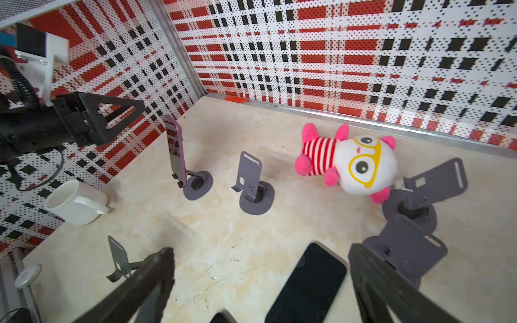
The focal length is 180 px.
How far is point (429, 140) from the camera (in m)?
0.43
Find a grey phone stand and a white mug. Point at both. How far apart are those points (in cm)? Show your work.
Grey phone stand: at (262, 192), depth ≈ 42.6 cm
White mug: at (76, 202), depth ≈ 44.4 cm
Offset in the image plane ≈ 46.1 cm
Depth offset = 44.4 − 42.6 = 1.8 cm
Total distance = √(offset in the image plane² + depth offset²) = √(46.1² + 1.8²) = 46.1 cm
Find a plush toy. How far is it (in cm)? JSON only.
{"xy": [356, 163], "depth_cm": 33.6}
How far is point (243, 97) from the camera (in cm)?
75.5
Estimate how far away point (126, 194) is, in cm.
53.2
